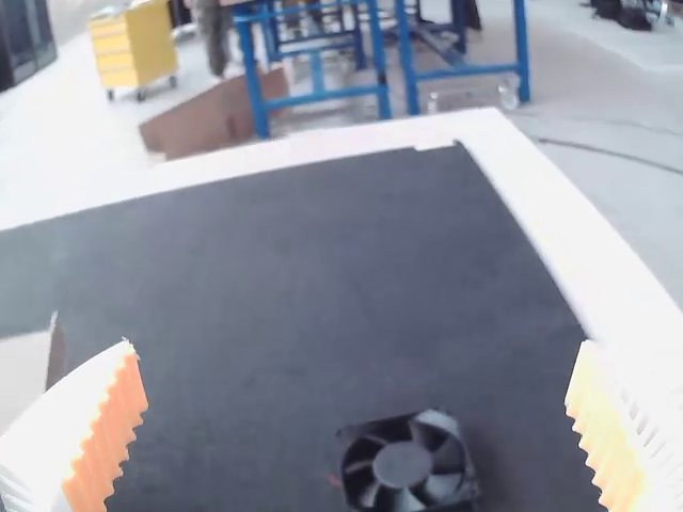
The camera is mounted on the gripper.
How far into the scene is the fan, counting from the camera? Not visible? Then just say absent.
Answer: 0.40 m.
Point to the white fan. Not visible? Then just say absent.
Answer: absent
